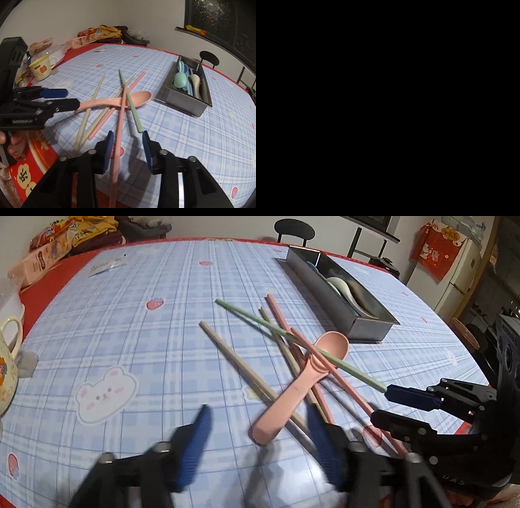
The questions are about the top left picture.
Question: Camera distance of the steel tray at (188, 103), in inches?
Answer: 6.3 in

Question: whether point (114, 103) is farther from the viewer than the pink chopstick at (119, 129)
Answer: yes

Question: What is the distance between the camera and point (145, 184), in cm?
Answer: 9.3 cm

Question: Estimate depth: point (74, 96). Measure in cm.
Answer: 20.8 cm

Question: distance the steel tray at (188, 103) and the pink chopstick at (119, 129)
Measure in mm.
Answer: 131 mm

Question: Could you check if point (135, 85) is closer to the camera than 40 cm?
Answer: yes

